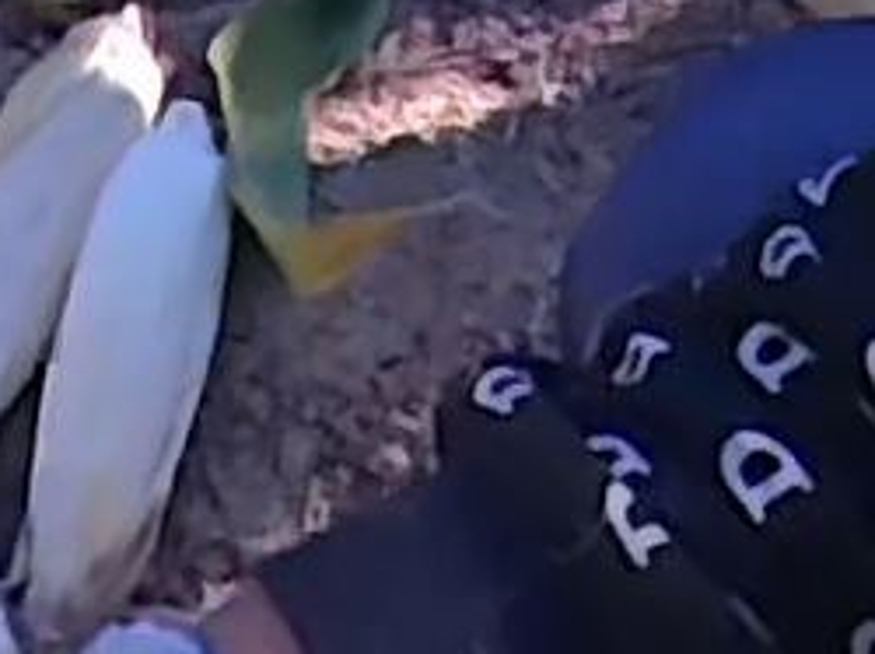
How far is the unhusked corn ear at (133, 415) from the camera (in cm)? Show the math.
Edges: (194, 100), (55, 653)
Physical span ≈ 24.3 cm
Span in the image = sqrt((194 - 55)^2 + (653 - 100)^2) = 570 px
Focal length ≈ 2280 px
Distance = focal length * physical span / span in the image = 2280 * 24.3 / 570 = 97.2 cm
